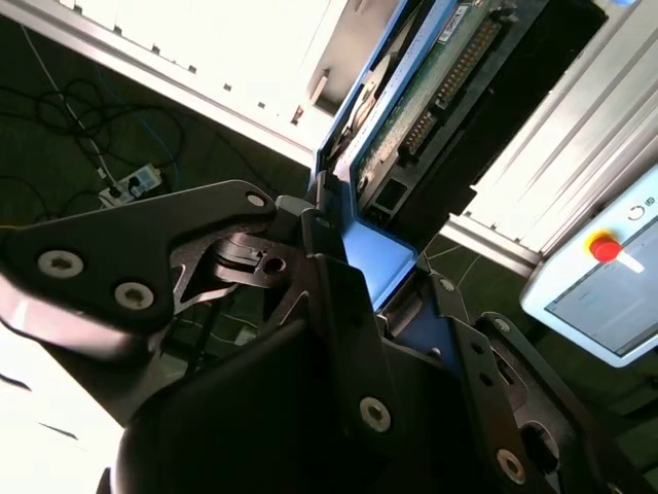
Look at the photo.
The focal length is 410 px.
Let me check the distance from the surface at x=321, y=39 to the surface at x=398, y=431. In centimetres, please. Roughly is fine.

42 cm.

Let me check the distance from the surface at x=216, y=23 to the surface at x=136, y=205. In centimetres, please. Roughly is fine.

39 cm.

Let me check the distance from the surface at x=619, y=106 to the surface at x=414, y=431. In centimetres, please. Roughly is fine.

51 cm.

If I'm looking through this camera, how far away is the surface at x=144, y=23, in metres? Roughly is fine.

0.41 m.

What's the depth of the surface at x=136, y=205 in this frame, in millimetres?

86 mm.

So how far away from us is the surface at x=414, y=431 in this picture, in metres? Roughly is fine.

0.07 m.

